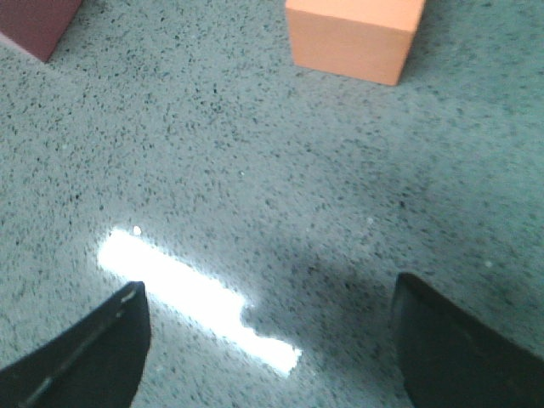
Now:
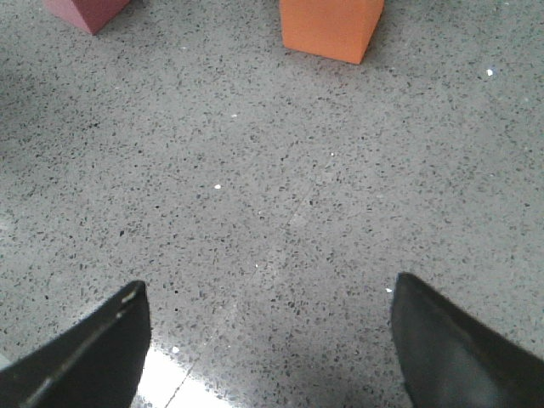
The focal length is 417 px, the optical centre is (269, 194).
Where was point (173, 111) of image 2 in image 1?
[168, 173]
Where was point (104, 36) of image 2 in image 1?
[60, 64]
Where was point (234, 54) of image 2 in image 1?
[230, 81]
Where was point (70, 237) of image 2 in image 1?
hidden
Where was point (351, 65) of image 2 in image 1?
[384, 86]
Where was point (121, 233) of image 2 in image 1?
hidden
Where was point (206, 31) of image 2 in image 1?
[190, 45]
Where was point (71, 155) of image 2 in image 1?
[57, 242]
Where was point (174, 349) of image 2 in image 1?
out of view
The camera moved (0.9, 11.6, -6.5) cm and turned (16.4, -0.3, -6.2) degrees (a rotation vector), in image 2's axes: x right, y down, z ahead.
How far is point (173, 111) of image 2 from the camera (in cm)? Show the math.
Match in image 1: (168, 173)
Lens distortion: small
Corrected for the turn = (168, 173) rotated by (-16.4, 0.3, 6.2) degrees = (164, 283)
Shift in y = 283 - 111 = 172 px
Pixels from centre = 283 - 194 = 89 px
Depth = (focal length * move down - pixels from centre * move ahead) / shift = (417 * 11.6 - 89 * (-6.5)) / 172 = (4837.2 - (-578.5)) / 172 = 5415.7 / 172 = 31.5 cm
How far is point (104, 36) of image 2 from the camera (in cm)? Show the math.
Match in image 1: (60, 64)
Lens distortion: small
Corrected for the turn = (60, 64) rotated by (-16.4, 0.3, 6.2) degrees = (82, 167)
Shift in y = 167 - 36 = 131 px
Pixels from centre = 167 - 194 = -27 px
Depth = (focal length * move down - pixels from centre * move ahead) / shift = (417 * 11.6 - (-27) * (-6.5)) / 131 = (4837.2 - 175.5) / 131 = 4661.7 / 131 = 35.6 cm
